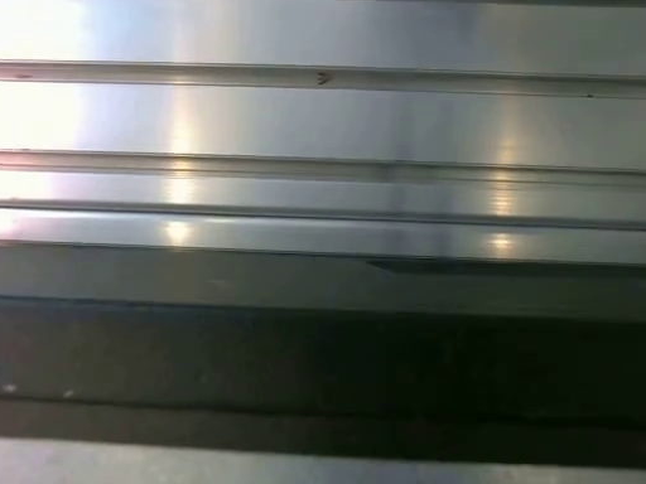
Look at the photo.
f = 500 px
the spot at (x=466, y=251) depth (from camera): 23 centimeters.
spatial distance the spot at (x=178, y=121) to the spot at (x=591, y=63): 18 centimeters.
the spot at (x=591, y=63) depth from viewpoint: 22 centimeters.
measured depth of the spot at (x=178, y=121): 22 centimeters.
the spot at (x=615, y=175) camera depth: 23 centimeters.
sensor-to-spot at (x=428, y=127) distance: 22 centimeters.
